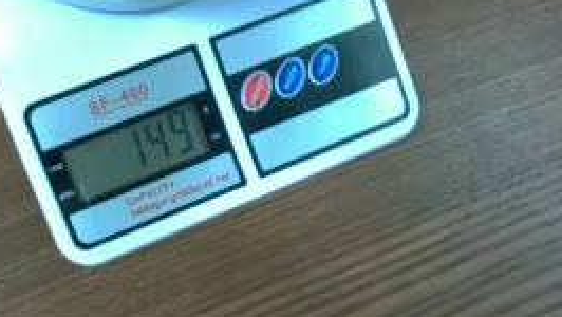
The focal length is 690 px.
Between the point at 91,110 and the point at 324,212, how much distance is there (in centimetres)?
10.3

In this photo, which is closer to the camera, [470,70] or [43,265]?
[43,265]

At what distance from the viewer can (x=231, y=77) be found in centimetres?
25.8

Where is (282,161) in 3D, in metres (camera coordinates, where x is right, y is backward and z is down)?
(-0.001, -0.265, 0.001)

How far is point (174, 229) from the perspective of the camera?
25.0 centimetres

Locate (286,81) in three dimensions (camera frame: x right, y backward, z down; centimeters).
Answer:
(0.1, -26.6, -2.9)

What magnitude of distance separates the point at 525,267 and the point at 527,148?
51 mm

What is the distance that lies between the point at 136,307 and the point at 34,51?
4.03 inches

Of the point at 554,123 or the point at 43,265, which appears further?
the point at 554,123

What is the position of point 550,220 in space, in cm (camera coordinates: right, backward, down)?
(11.4, -31.5, 2.8)

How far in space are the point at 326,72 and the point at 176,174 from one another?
70 millimetres

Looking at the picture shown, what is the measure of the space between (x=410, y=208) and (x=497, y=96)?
0.064 metres

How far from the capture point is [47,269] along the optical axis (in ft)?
0.813

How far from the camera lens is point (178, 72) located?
0.252 metres

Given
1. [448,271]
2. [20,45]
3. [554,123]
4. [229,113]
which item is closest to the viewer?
[20,45]

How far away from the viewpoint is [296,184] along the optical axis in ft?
0.926

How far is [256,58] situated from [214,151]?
3.8cm

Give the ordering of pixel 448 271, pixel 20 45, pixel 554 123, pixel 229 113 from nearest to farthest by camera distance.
pixel 20 45 < pixel 229 113 < pixel 448 271 < pixel 554 123

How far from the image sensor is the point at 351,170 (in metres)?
0.290

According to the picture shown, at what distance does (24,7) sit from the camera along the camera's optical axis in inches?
9.29

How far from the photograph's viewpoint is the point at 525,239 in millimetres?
310

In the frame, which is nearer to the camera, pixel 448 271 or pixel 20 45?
pixel 20 45

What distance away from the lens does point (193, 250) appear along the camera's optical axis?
0.266 metres
